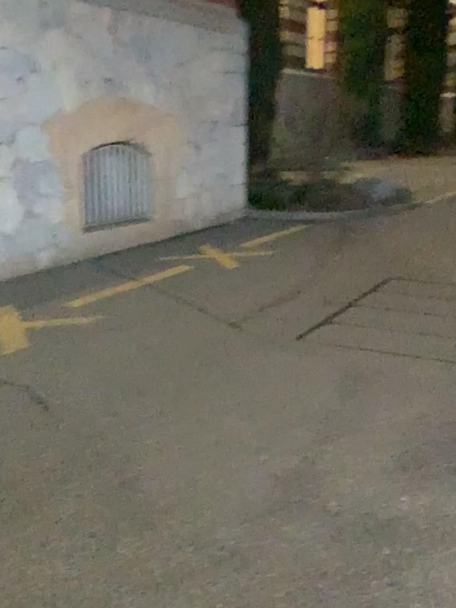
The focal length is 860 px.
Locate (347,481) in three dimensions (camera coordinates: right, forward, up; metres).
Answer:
(0.48, 3.43, -0.71)

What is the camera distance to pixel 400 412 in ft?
13.5

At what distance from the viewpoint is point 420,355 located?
4.80 metres

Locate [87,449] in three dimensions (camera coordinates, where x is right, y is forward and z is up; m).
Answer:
(-0.60, 3.70, -0.62)

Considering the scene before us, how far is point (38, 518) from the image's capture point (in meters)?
3.14

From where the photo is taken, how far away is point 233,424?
3.96 m

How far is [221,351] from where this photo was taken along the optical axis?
483 cm

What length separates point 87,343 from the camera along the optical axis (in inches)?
195

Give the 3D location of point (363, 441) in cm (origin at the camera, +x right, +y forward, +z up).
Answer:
(60, 382, -61)

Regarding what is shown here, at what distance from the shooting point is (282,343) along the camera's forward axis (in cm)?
495

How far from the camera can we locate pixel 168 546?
2.94 metres

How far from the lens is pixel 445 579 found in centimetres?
274
